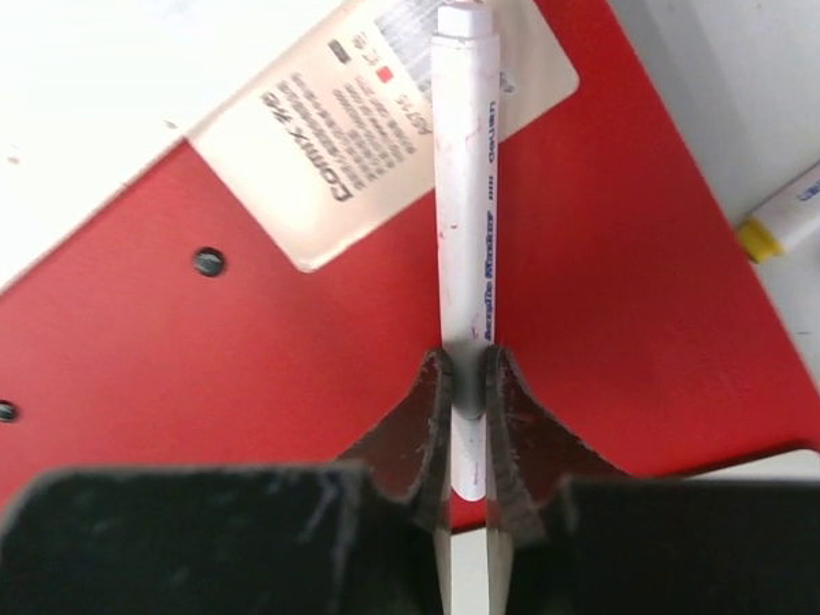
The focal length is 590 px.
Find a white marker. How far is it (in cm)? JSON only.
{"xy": [466, 43], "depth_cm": 10.6}
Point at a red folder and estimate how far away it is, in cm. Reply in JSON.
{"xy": [159, 365], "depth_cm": 16.1}
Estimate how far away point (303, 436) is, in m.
0.169
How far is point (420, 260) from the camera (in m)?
0.144
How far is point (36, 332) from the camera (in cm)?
15.9
